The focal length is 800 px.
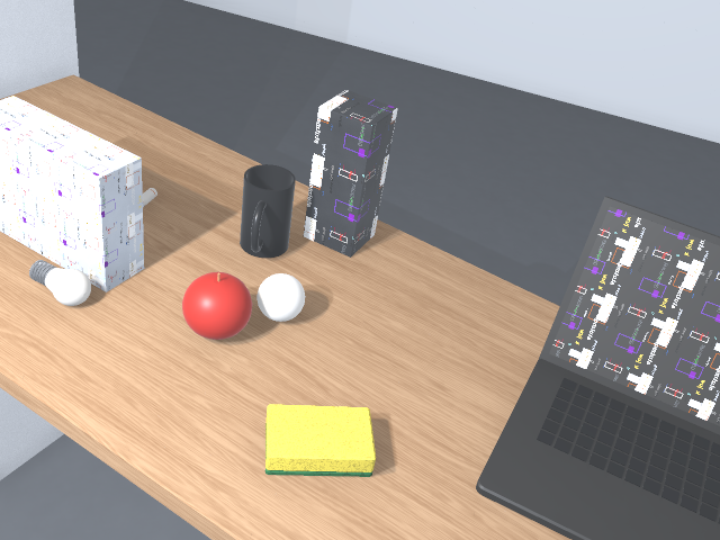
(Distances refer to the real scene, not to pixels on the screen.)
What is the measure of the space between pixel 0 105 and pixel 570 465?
2.523 ft

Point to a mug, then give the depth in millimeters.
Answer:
(267, 210), 1002 millimeters

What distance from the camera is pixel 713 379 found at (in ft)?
2.886

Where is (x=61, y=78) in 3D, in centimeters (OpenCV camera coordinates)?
(-51.6, -33.1, 137.4)

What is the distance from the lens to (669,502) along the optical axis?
2.619 ft

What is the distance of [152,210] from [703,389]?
733 millimetres

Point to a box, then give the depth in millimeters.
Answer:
(348,171), 1007 millimeters

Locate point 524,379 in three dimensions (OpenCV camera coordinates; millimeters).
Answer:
(193, 128, 930)

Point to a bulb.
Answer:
(62, 282)

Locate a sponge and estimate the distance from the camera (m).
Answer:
(318, 441), 0.776 m

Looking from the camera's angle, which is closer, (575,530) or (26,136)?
(575,530)

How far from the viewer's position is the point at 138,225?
0.947 m

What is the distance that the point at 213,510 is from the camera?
2.395 feet

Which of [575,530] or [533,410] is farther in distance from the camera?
[533,410]

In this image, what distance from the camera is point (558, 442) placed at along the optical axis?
84.0 cm

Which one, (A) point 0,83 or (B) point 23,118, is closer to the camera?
(B) point 23,118

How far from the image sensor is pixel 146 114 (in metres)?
1.316

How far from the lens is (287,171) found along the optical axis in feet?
3.378

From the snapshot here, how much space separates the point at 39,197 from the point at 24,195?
30 millimetres

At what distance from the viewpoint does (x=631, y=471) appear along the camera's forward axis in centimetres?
82.2

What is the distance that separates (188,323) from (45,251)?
231 mm
